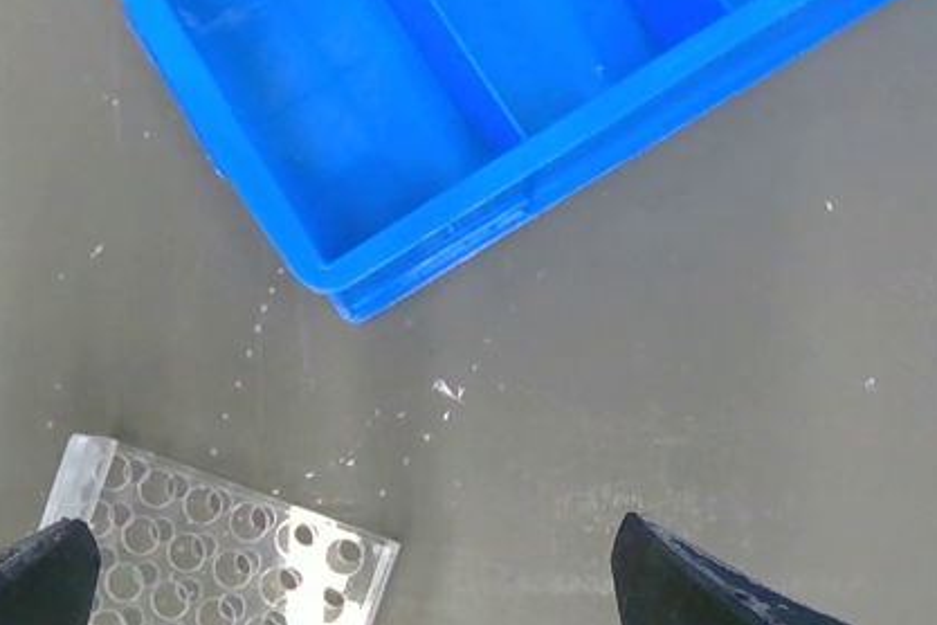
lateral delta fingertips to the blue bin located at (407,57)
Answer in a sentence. My estimate is 0.018 meters right.
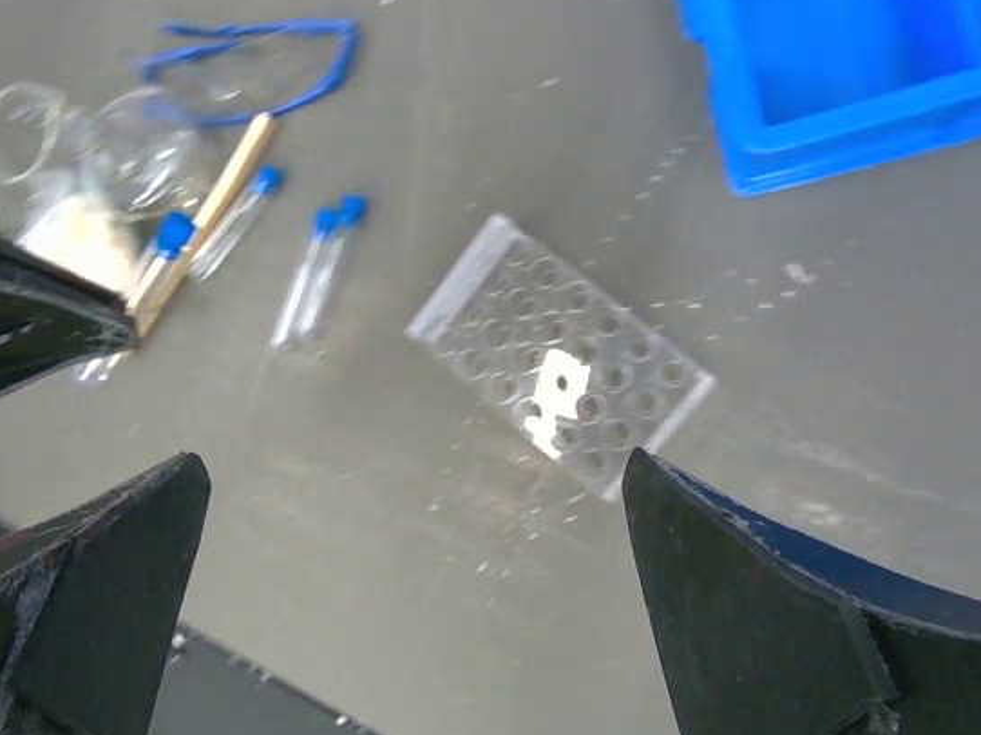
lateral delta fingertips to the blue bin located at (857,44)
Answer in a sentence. My estimate is 0.205 meters right.
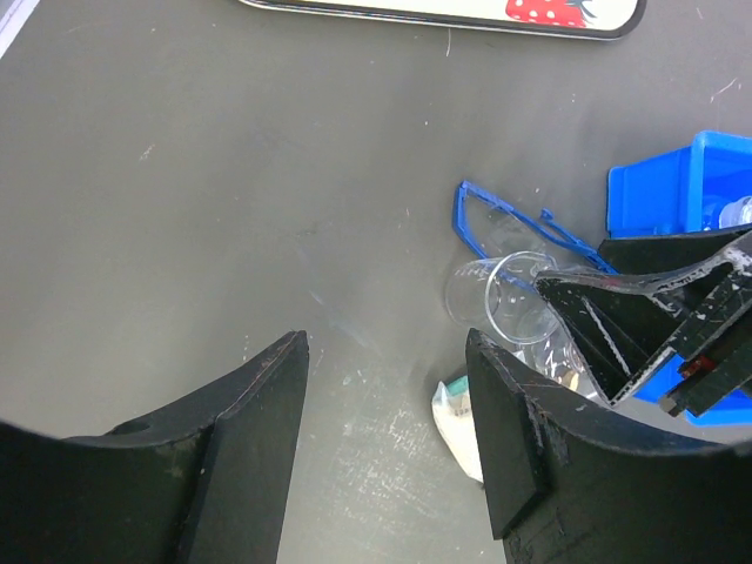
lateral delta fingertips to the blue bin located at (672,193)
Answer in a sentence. My estimate is 0.205 meters right.
